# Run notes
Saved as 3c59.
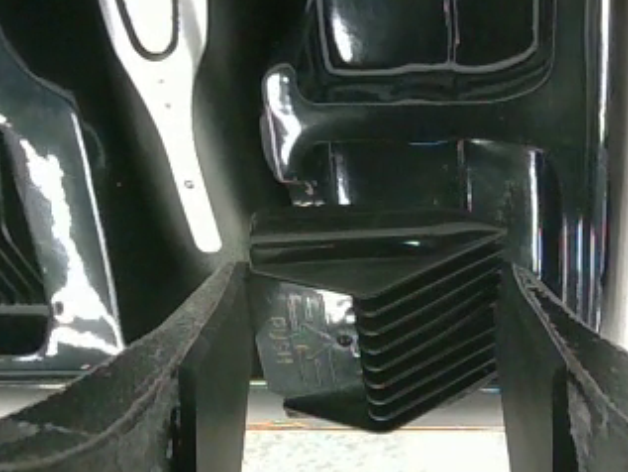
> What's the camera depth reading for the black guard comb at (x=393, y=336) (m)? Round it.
Around 0.14 meters.
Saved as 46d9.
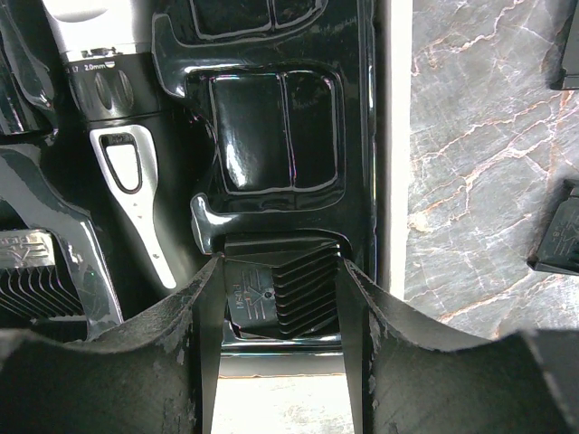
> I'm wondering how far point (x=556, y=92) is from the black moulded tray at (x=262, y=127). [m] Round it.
Around 0.14 meters.
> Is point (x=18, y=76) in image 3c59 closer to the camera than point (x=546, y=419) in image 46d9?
No.
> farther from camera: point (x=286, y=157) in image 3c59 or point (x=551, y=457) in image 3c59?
Point (x=286, y=157) in image 3c59.
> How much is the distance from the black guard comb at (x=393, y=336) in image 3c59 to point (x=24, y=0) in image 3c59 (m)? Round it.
Around 0.11 meters.
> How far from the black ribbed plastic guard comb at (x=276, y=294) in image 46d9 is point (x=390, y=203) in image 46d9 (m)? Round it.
Around 0.05 meters.
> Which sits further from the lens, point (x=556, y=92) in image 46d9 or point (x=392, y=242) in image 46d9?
Point (x=556, y=92) in image 46d9.
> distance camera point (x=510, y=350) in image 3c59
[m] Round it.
Around 0.12 meters.
